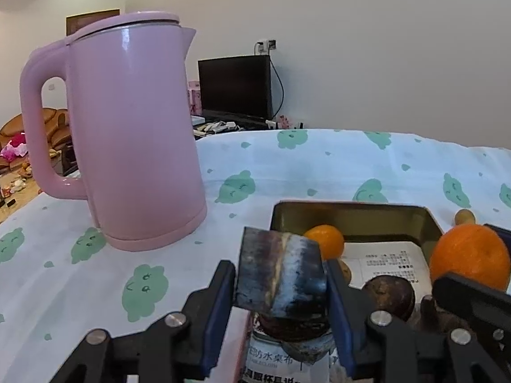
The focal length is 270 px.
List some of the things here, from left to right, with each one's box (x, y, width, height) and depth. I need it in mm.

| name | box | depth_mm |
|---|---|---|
| pink electric kettle | [20, 12, 187, 239] | 229 |
| black television | [198, 55, 75, 65] | 1778 |
| rectangular metal tray | [270, 201, 173, 62] | 251 |
| dark brown round fruit | [362, 275, 53, 46] | 165 |
| small brown fruit | [454, 209, 22, 17] | 268 |

